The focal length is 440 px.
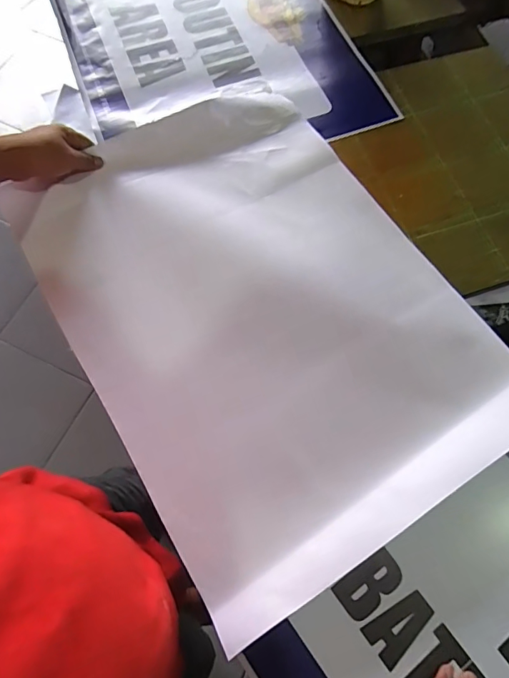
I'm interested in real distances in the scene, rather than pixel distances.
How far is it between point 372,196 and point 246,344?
0.279m

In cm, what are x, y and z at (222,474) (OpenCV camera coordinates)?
(-3.4, 14.9, 47.5)

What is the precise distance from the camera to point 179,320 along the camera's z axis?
0.529m

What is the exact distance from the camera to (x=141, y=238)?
559 mm

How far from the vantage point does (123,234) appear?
56.1 cm

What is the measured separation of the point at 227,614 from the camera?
40.7cm

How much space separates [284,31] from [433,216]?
41.4cm

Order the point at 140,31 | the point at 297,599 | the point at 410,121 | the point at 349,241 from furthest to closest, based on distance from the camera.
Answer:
the point at 140,31 > the point at 410,121 > the point at 349,241 > the point at 297,599

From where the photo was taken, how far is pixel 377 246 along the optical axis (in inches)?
22.67

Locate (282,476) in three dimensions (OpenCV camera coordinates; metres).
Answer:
(0.031, 0.152, 0.474)

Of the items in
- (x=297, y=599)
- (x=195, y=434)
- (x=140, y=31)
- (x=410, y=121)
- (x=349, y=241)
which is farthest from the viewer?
(x=140, y=31)

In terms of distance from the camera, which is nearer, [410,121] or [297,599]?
[297,599]

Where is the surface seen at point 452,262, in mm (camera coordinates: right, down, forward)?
(261, -99, 568)

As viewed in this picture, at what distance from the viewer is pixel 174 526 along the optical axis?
17.62 inches

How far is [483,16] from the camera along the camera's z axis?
782 mm

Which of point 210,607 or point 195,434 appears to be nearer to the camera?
point 210,607

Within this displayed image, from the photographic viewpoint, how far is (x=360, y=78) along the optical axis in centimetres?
68.6

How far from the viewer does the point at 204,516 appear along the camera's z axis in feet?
1.491

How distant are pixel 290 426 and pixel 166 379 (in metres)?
0.152

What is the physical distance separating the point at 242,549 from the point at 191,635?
0.453m

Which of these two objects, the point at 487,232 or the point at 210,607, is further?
the point at 487,232

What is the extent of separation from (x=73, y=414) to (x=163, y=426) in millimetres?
1037

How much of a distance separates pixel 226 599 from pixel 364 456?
20.0 cm
